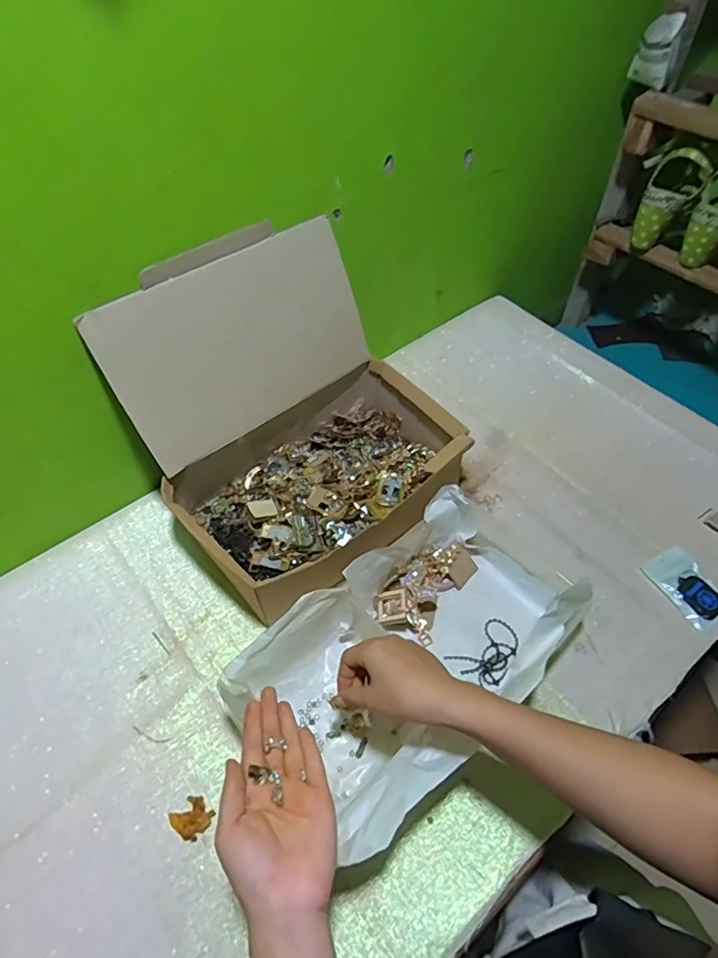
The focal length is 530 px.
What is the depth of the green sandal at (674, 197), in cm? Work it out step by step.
Edge pixels: (708, 157), (629, 248)
True size ~ 19.0 cm
Apparent size = sqrt((708 - 629)**2 + (248 - 157)**2) = 121 px
Distance from the camera = focal length * true size / apparent size = 530 * 19.0 / 121 = 83.2 cm
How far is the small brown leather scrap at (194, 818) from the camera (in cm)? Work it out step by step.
Edge pixels: (170, 826), (204, 798)
True size ~ 4.1 cm
Apparent size = sqrt((204 - 170)**2 + (826 - 798)**2) = 44 px
Distance from the camera = focal length * true size / apparent size = 530 * 4.1 / 44 = 49.4 cm
